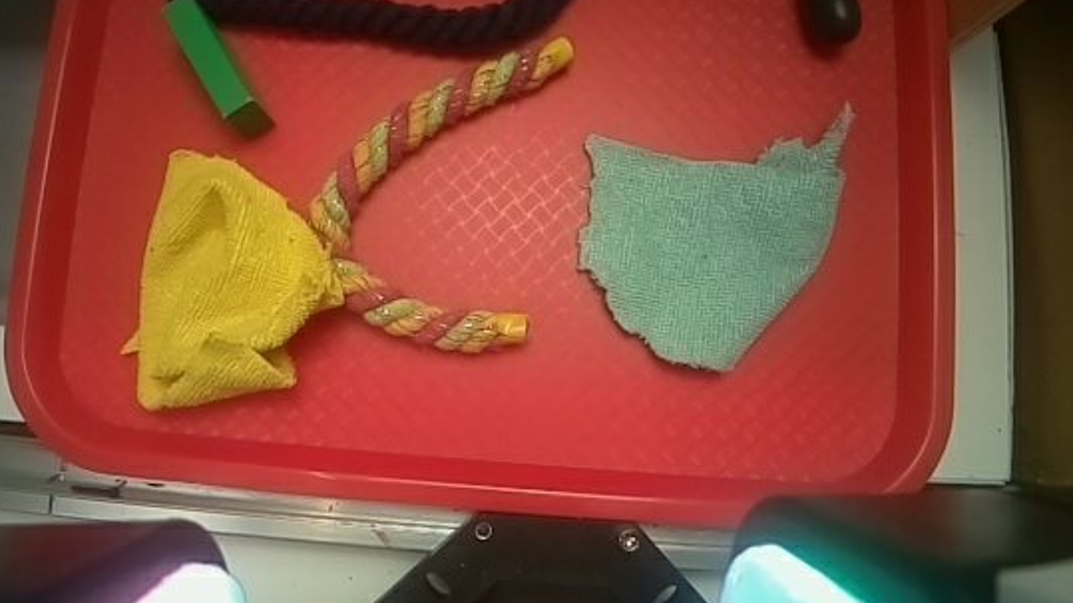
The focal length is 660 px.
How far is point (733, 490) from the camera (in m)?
0.276
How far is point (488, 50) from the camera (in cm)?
30.2
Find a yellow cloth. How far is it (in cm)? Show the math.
Position in the image: (237, 271)
Opposite edges: (216, 399), (264, 186)
Apparent size = sqrt((264 - 216)^2 + (399 - 186)^2) = 218 px
True size: about 9.2 cm
Depth = focal length * true size / apparent size = 660 * 9.2 / 218 = 27.9 cm
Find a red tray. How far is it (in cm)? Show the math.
Position in the image: (572, 424)
Opposite edges: (36, 142), (949, 210)
Apparent size = sqrt((949 - 36)^2 + (210 - 142)^2) = 916 px
True size: about 41.3 cm
Depth = focal length * true size / apparent size = 660 * 41.3 / 916 = 29.8 cm
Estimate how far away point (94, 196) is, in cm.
30.1
